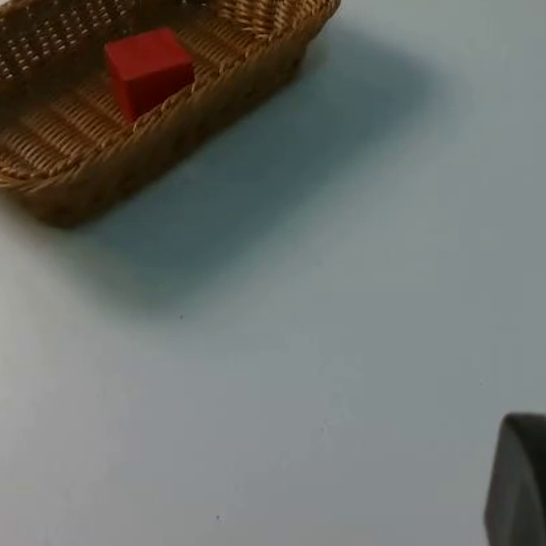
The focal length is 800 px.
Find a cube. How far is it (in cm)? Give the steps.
Pixel: (148, 72)
Edge pixels: (112, 84), (191, 62)
Span in the image = √((191 − 112)² + (84 − 62)²) = 82 px
True span ≈ 5.8 cm
Distance from the camera = focal length × true span ÷ span in the image = 800 × 5.8 ÷ 82 = 56.6 cm
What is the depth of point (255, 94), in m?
0.585
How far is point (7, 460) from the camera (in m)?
0.419
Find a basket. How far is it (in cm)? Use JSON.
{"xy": [181, 123], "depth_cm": 53.2}
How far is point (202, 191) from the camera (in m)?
0.542
